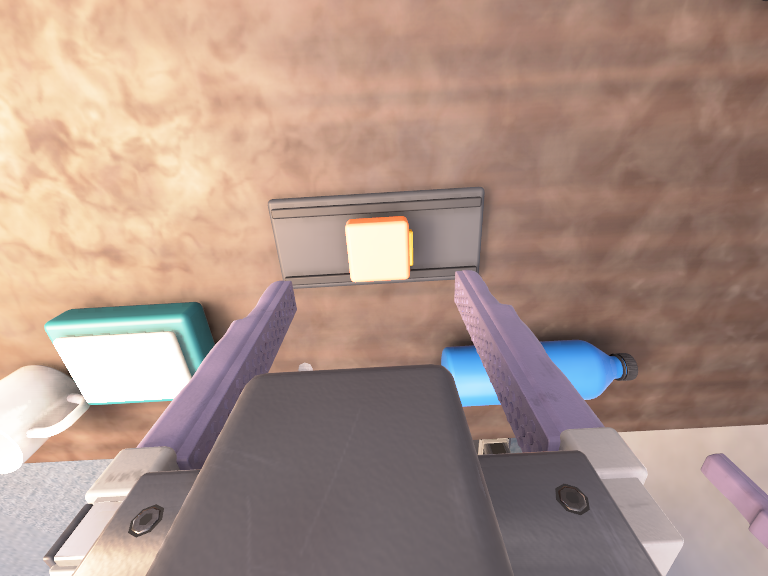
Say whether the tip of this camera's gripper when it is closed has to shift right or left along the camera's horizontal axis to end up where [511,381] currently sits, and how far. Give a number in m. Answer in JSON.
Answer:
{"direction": "right", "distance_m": 0.041}

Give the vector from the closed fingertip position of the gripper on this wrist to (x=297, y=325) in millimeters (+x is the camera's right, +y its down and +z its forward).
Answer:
(-101, 45, 238)

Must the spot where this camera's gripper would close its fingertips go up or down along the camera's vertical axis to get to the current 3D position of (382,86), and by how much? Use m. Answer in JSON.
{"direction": "up", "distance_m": 0.184}

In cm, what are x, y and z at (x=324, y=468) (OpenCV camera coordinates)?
(-0.6, 1.9, 3.5)

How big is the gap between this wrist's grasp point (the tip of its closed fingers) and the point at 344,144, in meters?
0.209

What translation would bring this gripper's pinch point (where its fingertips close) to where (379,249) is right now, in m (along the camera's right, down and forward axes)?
(0.001, -0.038, 0.148)

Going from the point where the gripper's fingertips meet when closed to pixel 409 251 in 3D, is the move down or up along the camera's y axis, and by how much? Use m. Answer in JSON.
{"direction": "up", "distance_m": 0.037}

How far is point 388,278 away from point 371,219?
2.35 inches

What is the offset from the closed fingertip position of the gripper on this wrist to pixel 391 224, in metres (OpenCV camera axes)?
(0.012, -0.060, 0.138)

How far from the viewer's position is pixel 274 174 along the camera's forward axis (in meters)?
0.331

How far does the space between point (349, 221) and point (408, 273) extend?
76 millimetres

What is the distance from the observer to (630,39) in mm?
288

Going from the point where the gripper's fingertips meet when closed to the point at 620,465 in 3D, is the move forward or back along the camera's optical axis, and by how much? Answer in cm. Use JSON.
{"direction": "back", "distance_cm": 10.3}

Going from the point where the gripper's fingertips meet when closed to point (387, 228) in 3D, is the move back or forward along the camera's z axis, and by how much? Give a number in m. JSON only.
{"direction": "forward", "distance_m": 0.139}

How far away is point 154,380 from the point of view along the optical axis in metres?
0.375

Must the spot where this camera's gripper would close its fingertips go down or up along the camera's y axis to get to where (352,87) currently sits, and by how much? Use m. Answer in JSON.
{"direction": "up", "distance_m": 0.183}

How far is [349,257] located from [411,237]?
0.063m

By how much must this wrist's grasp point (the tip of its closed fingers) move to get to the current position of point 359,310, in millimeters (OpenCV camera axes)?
(-25, 26, 230)

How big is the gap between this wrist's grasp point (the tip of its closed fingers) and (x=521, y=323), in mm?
75

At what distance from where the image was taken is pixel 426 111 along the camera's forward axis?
0.309 m
